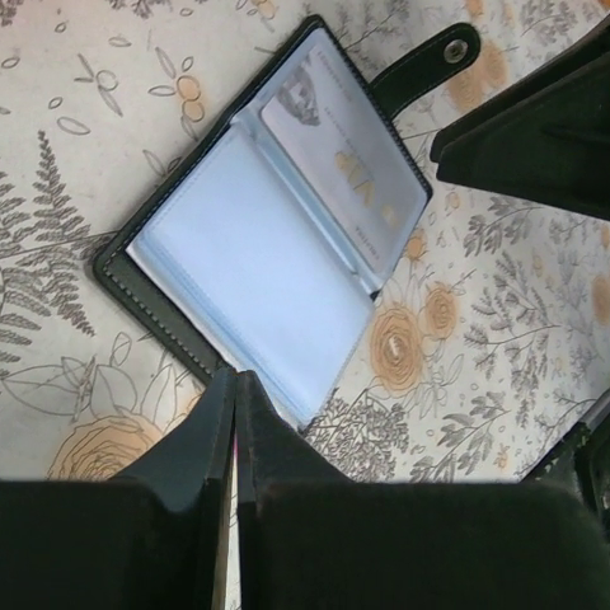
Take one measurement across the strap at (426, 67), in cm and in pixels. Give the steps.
True size ~ 1.9 cm
Endpoints: (414, 50), (438, 84)
Size in the image = sqrt((438 - 414)**2 + (84 - 50)**2) = 42 px
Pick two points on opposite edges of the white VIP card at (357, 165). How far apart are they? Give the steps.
True size ~ 8.9 cm
Endpoints: (290, 73), (408, 234)
Size in the image = sqrt((408 - 290)**2 + (234 - 73)**2) = 200 px
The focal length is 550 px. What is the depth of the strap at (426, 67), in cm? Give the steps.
Depth = focal length * true size / size in the image = 550 * 1.9 / 42 = 24.9 cm
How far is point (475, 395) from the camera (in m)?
0.293
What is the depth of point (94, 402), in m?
0.163
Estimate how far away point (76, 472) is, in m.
0.158
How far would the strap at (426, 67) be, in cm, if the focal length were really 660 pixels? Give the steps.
Depth = focal length * true size / size in the image = 660 * 1.9 / 42 = 29.9 cm
